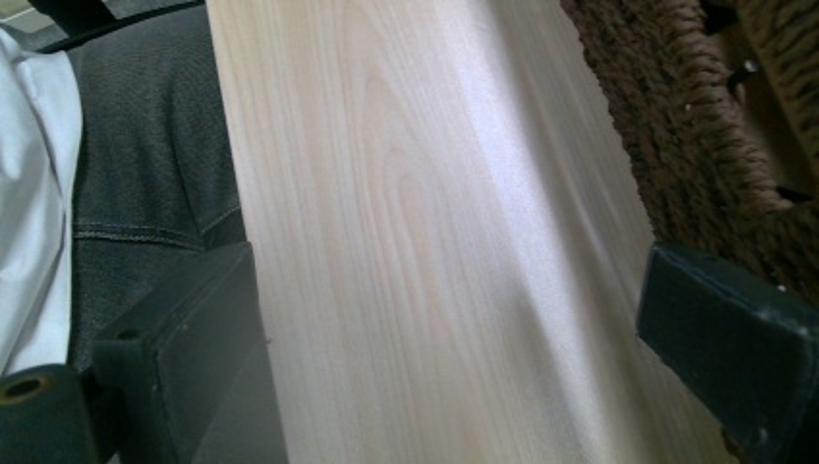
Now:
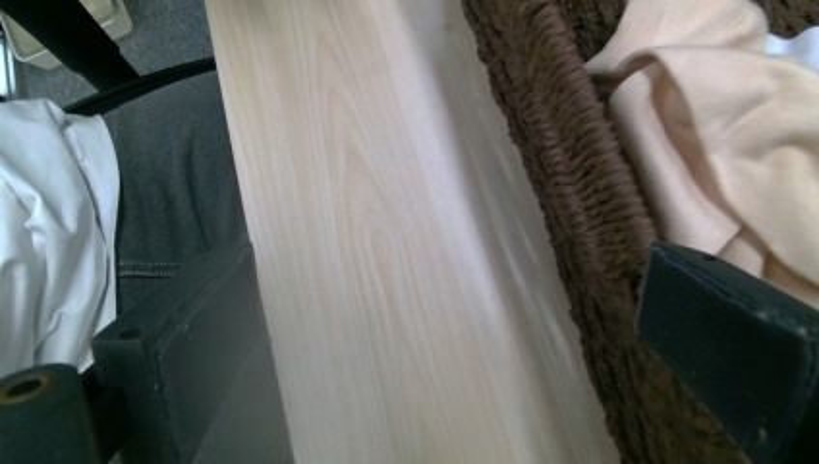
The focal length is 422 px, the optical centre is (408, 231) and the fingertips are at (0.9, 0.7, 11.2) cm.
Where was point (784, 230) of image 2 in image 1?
out of view
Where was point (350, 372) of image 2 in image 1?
[368, 359]
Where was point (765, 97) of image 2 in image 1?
out of view
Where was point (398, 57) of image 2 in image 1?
out of view
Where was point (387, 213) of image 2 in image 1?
[418, 153]
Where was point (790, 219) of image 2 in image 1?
out of view
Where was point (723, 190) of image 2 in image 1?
out of view
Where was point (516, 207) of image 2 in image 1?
[590, 147]
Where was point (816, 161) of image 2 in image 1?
out of view
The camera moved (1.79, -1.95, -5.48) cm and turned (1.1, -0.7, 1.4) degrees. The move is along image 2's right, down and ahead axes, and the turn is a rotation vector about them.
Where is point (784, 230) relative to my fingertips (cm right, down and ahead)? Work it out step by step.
Same point in image 1: out of view, so can't triangulate
Depth by eye ~ 16.6 cm
Right of the camera ~ 15.0 cm
Down from the camera ~ 0.0 cm
Offset = (right, down, depth) - fingertips = (15.0, 0.0, 16.6) - (0.9, 0.7, 11.2) = (14.1, -0.7, 5.4) cm
Is that point where the fingertips would close? no
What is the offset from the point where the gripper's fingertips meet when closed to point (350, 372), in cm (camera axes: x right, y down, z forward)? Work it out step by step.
Same point in image 1: (368, 359)
Lens distortion: small
Corrected for the turn = (368, 359) rotated by (-1.1, 0.7, -1.4) degrees = (376, 369)
Parallax in x = 376 - 350 = 26 px
Pixels from centre = 376 - 408 = -32 px
Depth = (focal length * move right - pixels from centre * move ahead) / parallax = (422 * 1.79 - (-32) * (-5.48)) / 26 = (755.38 - 175.36) / 26 = 580.02 / 26 = 22.3 cm
Right of the camera = (x - centre x) * depth / focal length = (350 - 408) * 22.3 / 422 = -3.1 cm
Down from the camera = (y - centre y) * depth / focal length = (372 - 231) * 22.3 / 422 = 7.5 cm
Offset = (right, down, depth) - fingertips = (-3.1, 7.5, 22.3) - (0.9, 0.7, 11.2) = (-4.0, 6.8, 11.1) cm
Is that point where the fingertips would close? no
